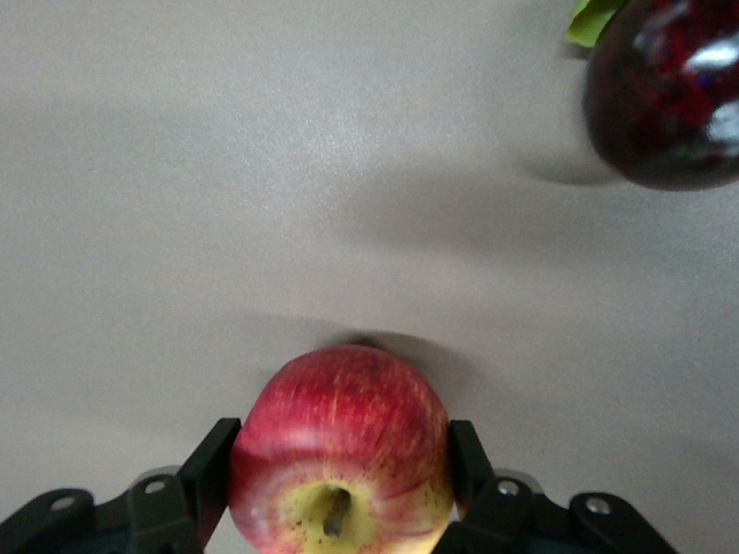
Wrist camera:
1. Does the camera see point <621, 212> from a shorter distance than point <614, 110>?
No
2. Depth-wise, point <24, 516> or point <297, 108>: which comes first?
Point <24, 516>
3. distance from camera to point <211, 206>?
18.0 cm
4. i need the depth for point <275, 526>
12.2 cm
5. Estimate the camera's range to point <421, 503>.
11.9 cm
6. Point <24, 516> and point <275, 526>: distance?
5.8 cm
